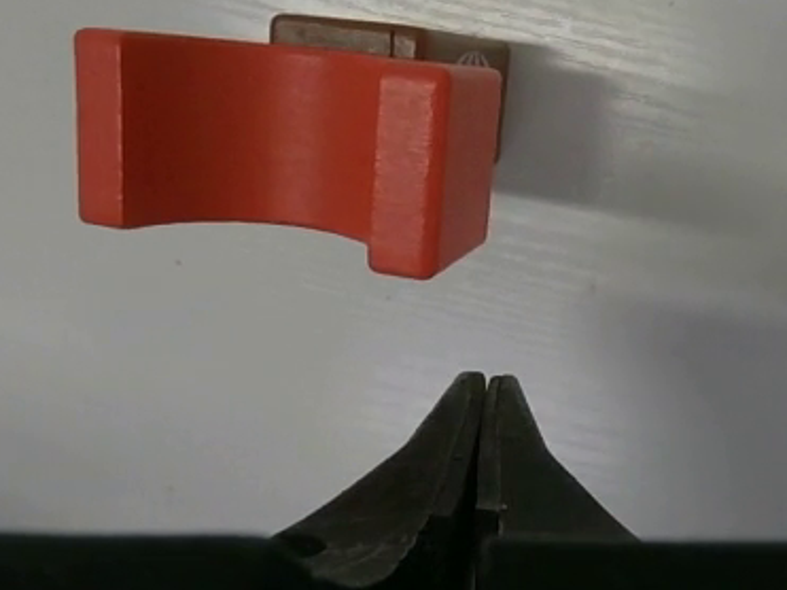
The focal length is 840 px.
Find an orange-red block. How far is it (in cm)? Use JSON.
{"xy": [230, 149], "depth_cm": 13.1}
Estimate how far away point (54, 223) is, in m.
0.236
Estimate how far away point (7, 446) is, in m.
0.259
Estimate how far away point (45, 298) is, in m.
0.242
